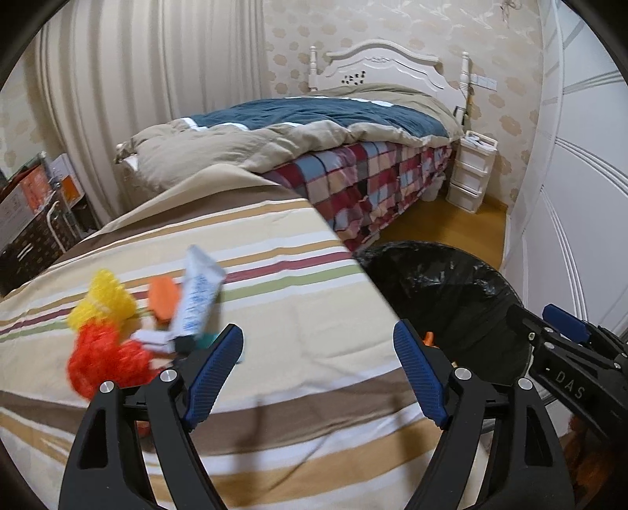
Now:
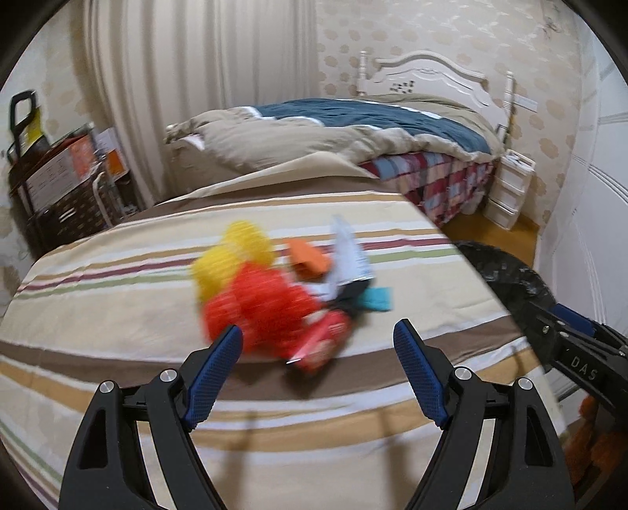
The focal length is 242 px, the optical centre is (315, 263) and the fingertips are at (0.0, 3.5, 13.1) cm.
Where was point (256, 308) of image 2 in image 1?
[89, 368]
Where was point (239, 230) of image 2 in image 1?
[99, 280]
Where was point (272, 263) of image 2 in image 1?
[136, 308]
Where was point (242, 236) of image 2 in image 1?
[102, 286]
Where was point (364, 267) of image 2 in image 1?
[191, 319]
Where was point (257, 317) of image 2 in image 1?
[91, 376]
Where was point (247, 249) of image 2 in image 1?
[105, 299]
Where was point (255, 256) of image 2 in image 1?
[111, 306]
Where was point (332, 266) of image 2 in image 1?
[176, 311]
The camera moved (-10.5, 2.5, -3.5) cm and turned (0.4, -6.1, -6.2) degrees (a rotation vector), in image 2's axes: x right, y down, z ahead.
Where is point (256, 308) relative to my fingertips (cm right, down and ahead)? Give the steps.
Same point in image 1: (89, 368)
Lens distortion: too large to triangulate
Estimated depth ≈ 14.0 cm
Right of the camera = (x - centre x) * depth / focal length = (256 - 315) * 14.0 / 242 = -3.4 cm
Down from the camera = (y - centre y) * depth / focal length = (308 - 263) * 14.0 / 242 = 2.6 cm
Offset = (right, down, depth) - fingertips = (-3.4, 2.6, 14.0) - (0.0, 3.5, 13.1) = (-3.4, -0.9, 0.9) cm
Between the fingers? maybe
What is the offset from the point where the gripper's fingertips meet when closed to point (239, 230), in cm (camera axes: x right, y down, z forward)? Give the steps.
Same point in image 1: (99, 280)
Lens distortion: too large to triangulate
Estimated depth ≈ 19.6 cm
Right of the camera ≈ -6.5 cm
Down from the camera ≈ -2.8 cm
Offset = (right, down, depth) - fingertips = (-6.5, -2.8, 19.6) - (0.0, 3.5, 13.1) = (-6.5, -6.3, 6.5) cm
Between the fingers? no
